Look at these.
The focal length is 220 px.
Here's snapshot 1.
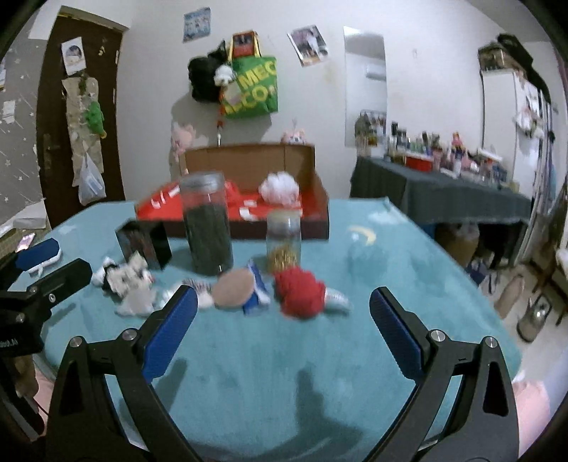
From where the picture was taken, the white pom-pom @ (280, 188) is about 48.4 cm away.
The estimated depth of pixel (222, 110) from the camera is 110.0 cm.
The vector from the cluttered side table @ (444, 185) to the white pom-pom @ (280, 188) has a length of 73.2 cm.
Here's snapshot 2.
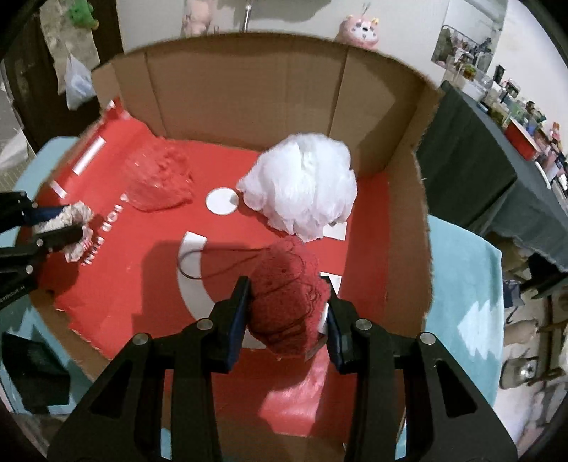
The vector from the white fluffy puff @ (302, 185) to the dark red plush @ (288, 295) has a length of 8.2 cm.
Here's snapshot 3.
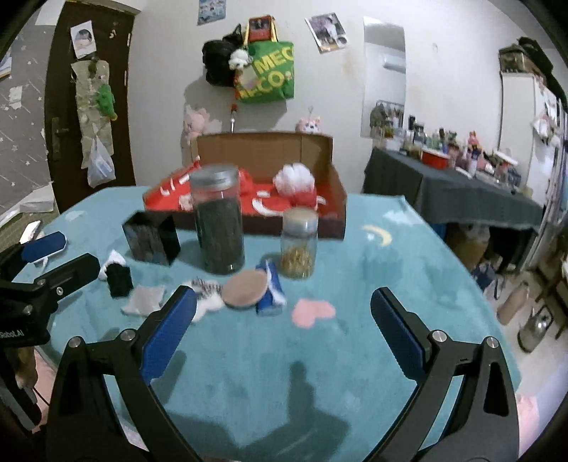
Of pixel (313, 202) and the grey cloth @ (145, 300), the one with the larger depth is pixel (313, 202).
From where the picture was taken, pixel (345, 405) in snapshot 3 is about 12.3 cm away.
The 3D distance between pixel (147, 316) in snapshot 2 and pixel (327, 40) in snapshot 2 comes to 25.6 cm.
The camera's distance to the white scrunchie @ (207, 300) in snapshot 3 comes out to 21.1 cm.
